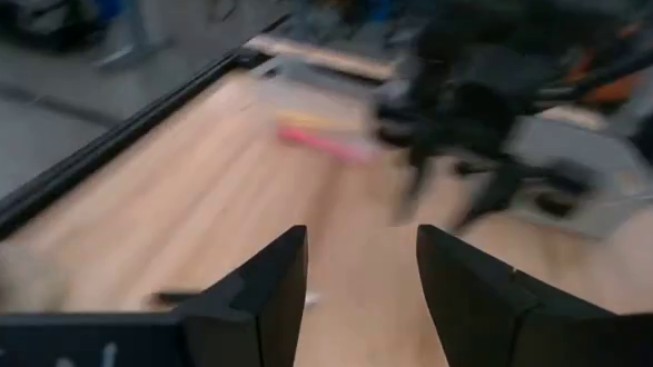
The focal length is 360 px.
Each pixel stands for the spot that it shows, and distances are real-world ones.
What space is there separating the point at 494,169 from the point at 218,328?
0.895ft

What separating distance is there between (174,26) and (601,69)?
321.9 centimetres

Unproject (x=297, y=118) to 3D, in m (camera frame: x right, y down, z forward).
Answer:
(-0.041, -0.092, 0.512)

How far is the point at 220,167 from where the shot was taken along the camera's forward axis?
448 millimetres

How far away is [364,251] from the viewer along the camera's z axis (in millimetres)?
374

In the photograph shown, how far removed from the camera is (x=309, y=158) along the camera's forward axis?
486 mm

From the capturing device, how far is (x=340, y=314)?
1.036ft

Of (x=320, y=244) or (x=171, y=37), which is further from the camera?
(x=171, y=37)

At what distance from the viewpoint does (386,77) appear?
2.257 ft

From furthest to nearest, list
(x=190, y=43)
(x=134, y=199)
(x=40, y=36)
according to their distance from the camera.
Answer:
1. (x=190, y=43)
2. (x=40, y=36)
3. (x=134, y=199)

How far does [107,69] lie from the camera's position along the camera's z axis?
2.336 m

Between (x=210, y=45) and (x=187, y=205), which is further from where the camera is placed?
(x=210, y=45)

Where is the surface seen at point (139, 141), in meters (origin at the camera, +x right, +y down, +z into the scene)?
(-0.241, -0.054, 0.466)

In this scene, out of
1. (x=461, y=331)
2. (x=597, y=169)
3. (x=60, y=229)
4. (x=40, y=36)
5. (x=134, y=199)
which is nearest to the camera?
(x=461, y=331)

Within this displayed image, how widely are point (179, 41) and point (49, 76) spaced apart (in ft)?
3.090

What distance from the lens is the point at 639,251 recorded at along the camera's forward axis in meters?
0.427

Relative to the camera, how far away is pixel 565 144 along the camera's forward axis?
496 millimetres

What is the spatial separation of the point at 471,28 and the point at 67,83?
2.537 meters

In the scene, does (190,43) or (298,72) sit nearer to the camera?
(298,72)

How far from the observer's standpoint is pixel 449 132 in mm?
284

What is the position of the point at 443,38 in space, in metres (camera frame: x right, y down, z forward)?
(0.083, -0.104, 0.254)

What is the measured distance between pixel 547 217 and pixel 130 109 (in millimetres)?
2137

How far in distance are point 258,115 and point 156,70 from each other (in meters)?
2.211
